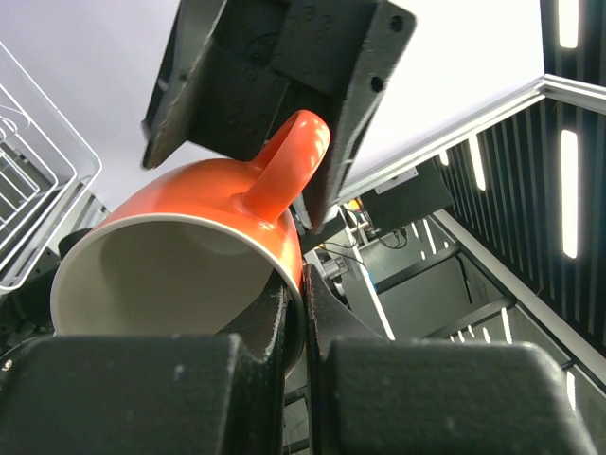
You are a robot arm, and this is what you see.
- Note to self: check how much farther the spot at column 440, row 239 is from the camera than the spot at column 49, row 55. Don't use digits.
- Four hundred sixty-three centimetres.
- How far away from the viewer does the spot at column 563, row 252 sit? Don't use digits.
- Three hundred nineteen centimetres.
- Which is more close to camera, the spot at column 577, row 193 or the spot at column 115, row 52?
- The spot at column 115, row 52.
